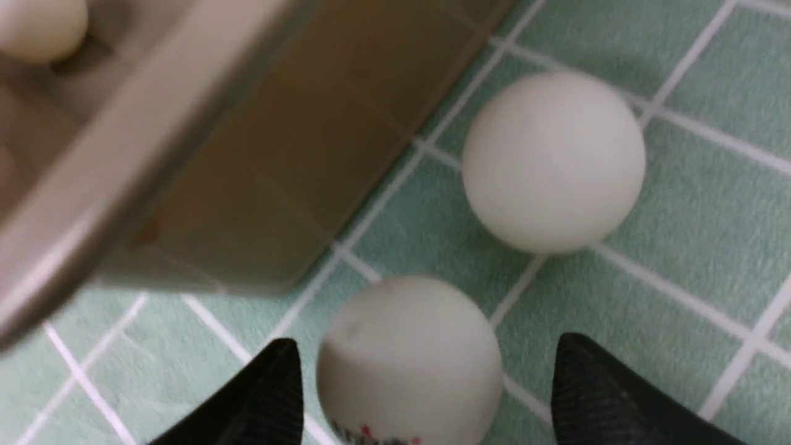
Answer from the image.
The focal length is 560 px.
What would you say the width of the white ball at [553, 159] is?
around 1.4 inches
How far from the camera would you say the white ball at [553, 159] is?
around 4.2 inches
